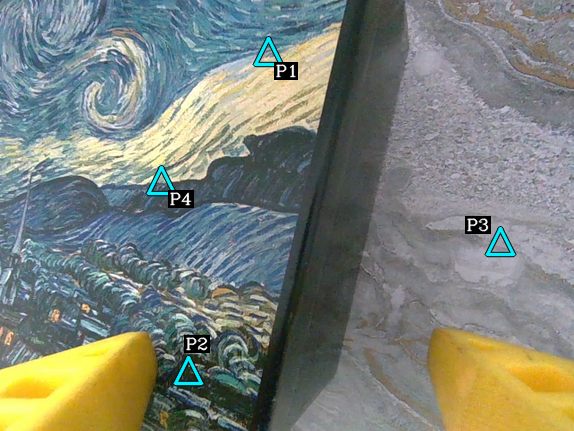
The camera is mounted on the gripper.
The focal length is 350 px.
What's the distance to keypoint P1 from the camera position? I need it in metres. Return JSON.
{"result_m": 0.089}

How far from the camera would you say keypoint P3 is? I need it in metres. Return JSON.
{"result_m": 0.139}

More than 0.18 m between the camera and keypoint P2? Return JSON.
{"result": false}

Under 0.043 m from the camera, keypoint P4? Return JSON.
{"result": false}

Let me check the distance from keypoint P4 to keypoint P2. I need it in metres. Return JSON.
{"result_m": 0.051}

